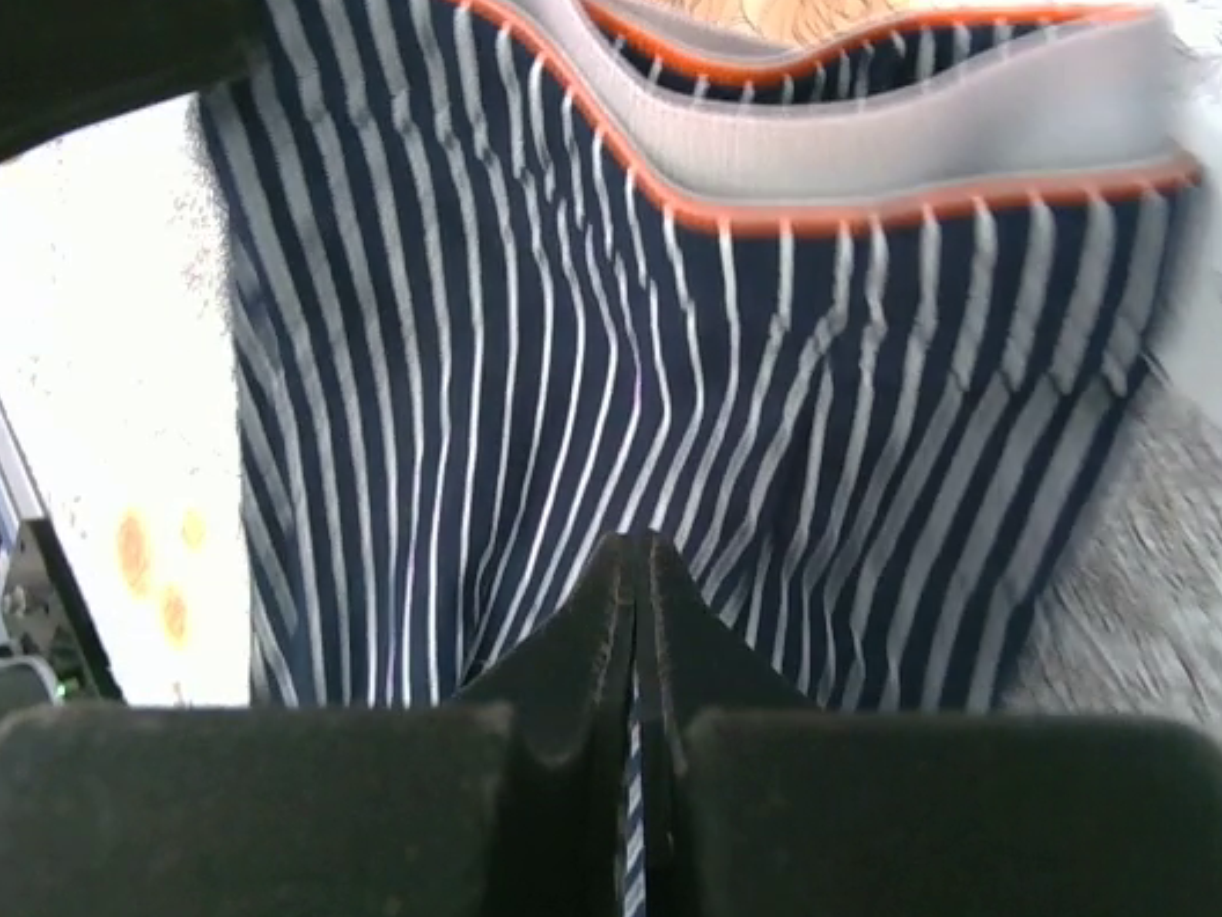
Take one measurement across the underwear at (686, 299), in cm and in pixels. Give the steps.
True size ≈ 14.4 cm
Edge pixels: (231, 296), (1166, 303)
Size in the image = √((1166 − 231)² + (303 − 296)²) = 935 px
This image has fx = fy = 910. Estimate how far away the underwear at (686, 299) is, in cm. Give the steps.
Depth = focal length × true size / size in the image = 910 × 14.4 / 935 = 14.0 cm
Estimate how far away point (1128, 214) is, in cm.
11.3
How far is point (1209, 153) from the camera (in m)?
0.123
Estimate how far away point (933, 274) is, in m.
0.113
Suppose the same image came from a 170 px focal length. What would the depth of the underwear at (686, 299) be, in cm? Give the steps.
Depth = focal length × true size / size in the image = 170 × 14.4 / 935 = 2.6 cm
